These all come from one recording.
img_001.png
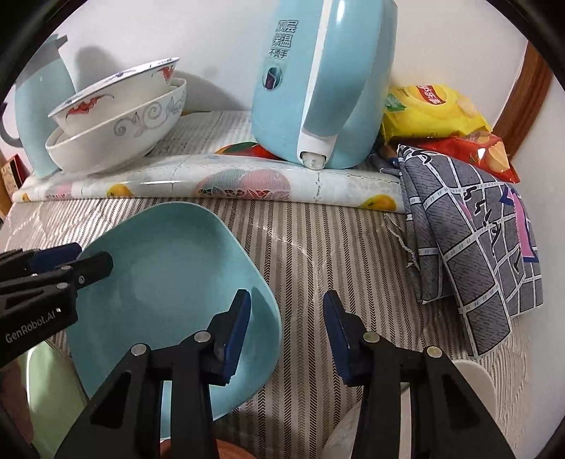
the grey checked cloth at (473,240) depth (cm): 11.5
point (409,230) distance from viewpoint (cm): 16.8
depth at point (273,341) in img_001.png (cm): 10.4
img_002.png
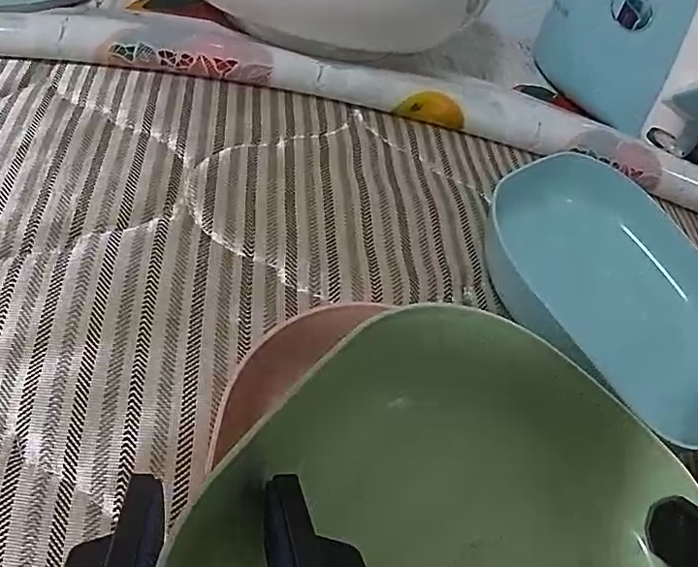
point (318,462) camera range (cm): 13.4
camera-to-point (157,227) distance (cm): 20.6
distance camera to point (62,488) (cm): 13.9
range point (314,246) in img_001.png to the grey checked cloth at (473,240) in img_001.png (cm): 12.7
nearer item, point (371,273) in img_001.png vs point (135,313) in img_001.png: point (135,313) in img_001.png
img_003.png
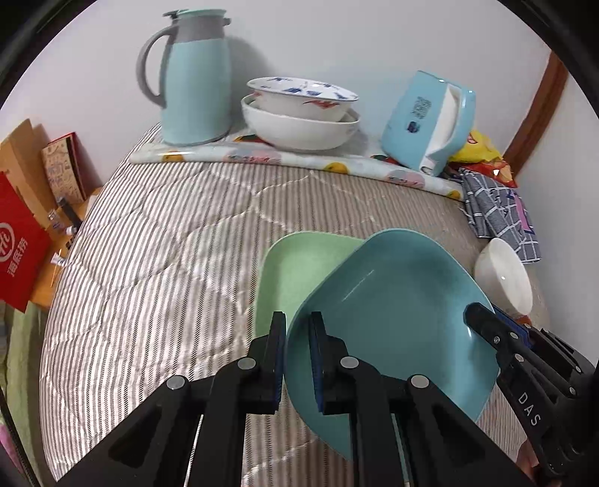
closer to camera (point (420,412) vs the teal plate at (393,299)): point (420,412)
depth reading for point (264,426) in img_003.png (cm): 14.8
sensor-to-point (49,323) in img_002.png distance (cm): 16.8
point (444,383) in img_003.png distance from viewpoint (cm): 11.9
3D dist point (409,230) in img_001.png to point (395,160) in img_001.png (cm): 8.6
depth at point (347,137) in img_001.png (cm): 17.5
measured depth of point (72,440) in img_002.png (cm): 14.9
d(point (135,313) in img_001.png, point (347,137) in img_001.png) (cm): 22.2
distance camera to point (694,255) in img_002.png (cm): 27.6
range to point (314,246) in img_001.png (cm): 16.9
